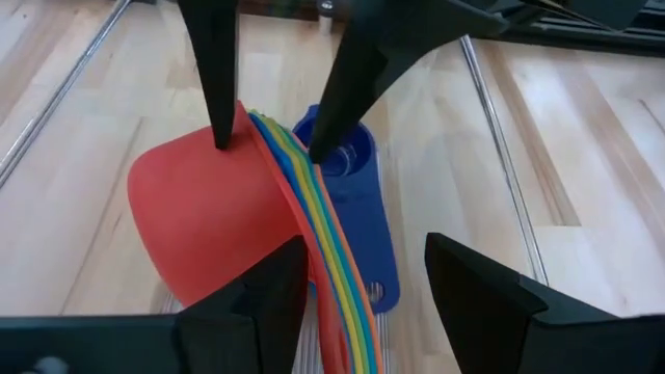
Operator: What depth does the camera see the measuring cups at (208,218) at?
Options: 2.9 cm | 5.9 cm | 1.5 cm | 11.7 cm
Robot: 11.7 cm
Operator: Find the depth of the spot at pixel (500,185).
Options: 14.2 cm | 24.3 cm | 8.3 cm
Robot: 24.3 cm
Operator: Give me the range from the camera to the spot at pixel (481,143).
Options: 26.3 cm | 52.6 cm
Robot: 26.3 cm
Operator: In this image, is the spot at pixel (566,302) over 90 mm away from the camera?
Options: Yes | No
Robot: No
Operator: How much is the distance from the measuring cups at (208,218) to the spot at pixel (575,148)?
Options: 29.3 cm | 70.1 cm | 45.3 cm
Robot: 29.3 cm
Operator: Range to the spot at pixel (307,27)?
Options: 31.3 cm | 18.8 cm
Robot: 31.3 cm
